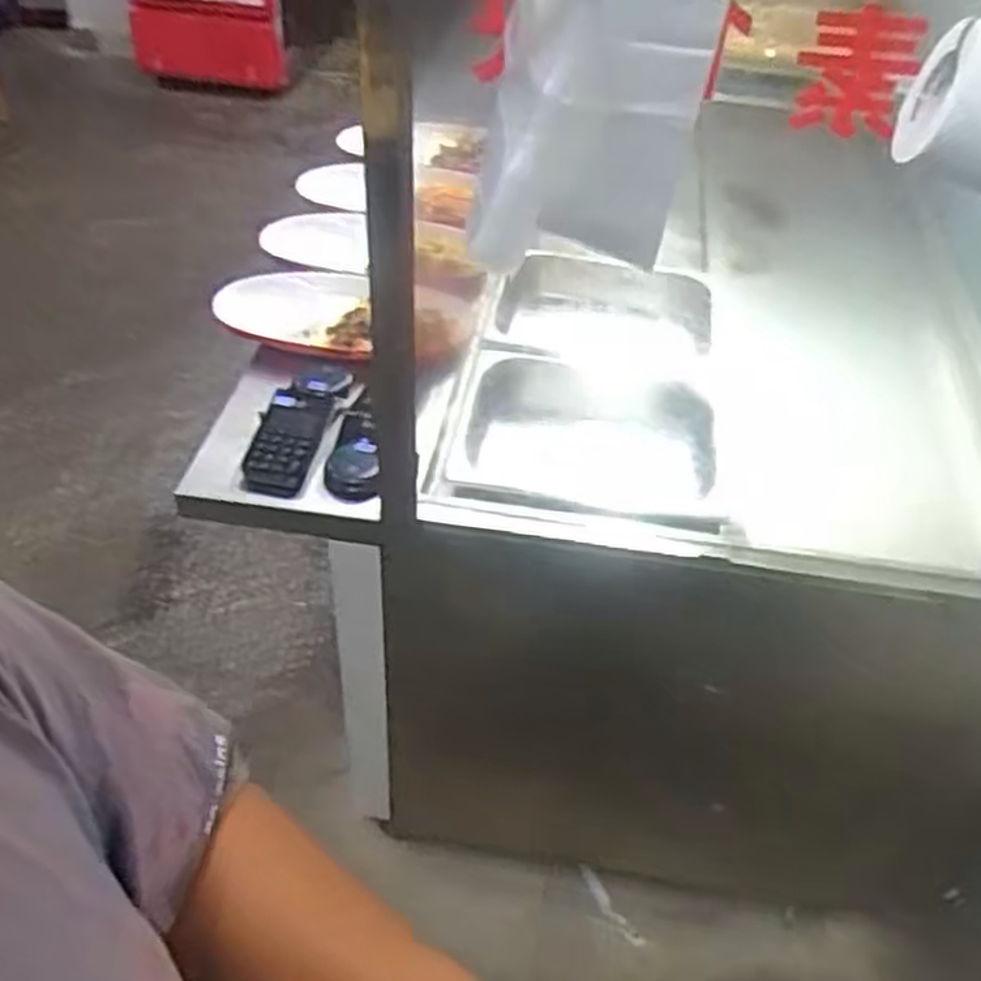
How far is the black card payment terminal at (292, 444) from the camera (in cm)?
106.9
